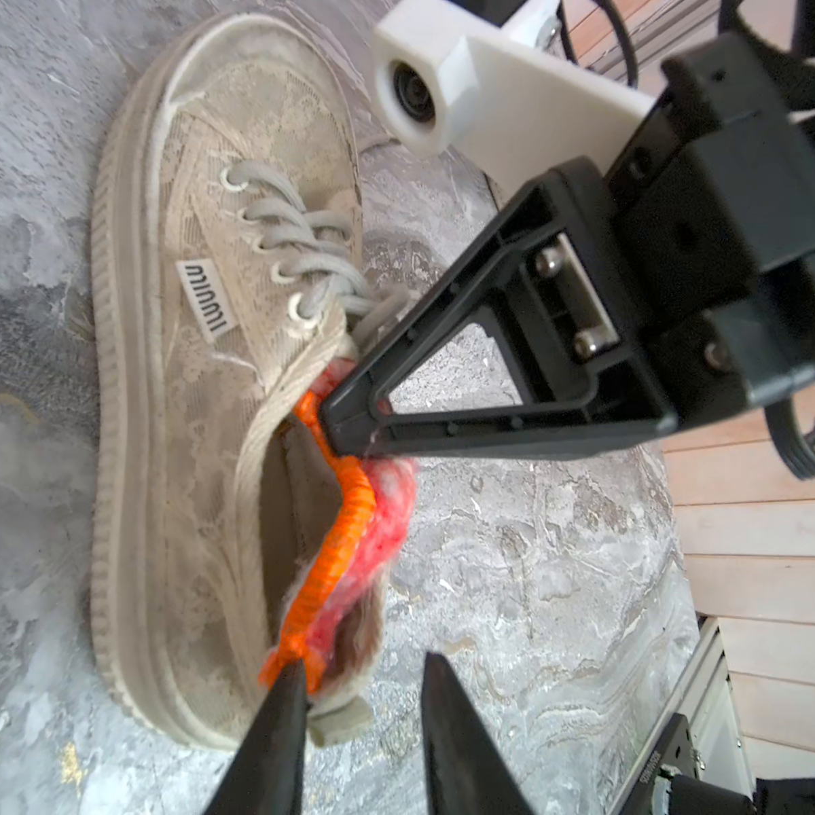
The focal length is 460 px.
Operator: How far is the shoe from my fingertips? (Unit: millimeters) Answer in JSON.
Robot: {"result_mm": 100}
